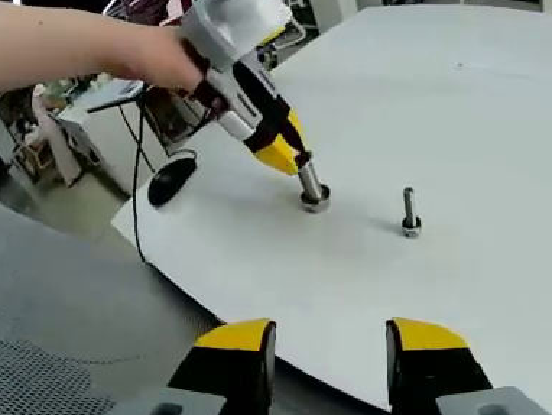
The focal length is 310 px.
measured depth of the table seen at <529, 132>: 30.2 cm
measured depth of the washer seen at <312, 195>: 35.0 cm
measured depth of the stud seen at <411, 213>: 26.8 cm
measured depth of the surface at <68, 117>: 228.4 cm
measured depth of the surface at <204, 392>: 6.9 cm
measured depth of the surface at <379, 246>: 29.5 cm
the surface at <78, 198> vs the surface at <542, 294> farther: The surface at <78, 198>
